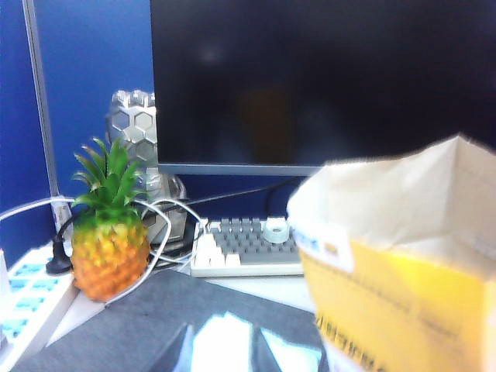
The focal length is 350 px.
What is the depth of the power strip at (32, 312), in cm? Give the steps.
Physical size ≈ 7.3 cm
Opposite edges: (6, 296), (56, 327)
Apparent size = √((56 − 6)² + (327 − 296)²) = 59 px
Distance = focal length × physical size / apparent size = 350 × 7.3 / 59 = 43.3 cm
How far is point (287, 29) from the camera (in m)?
0.47
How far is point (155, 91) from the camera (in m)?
0.49
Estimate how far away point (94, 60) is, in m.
0.60
